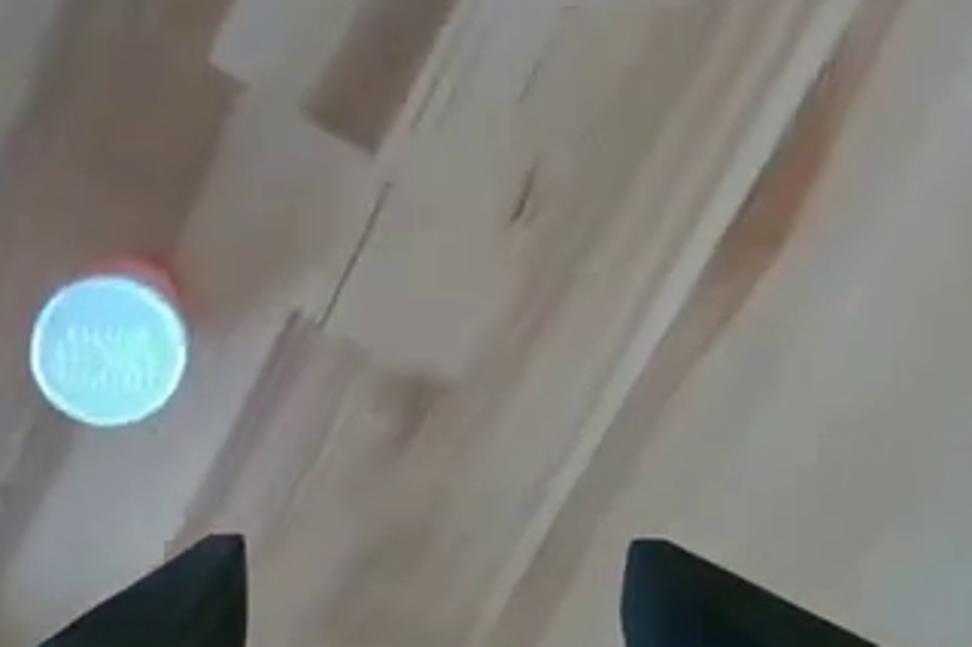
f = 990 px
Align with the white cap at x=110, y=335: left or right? The white cap at x=110, y=335? left.
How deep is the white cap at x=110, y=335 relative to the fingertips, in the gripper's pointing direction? Around 7.1cm to go.
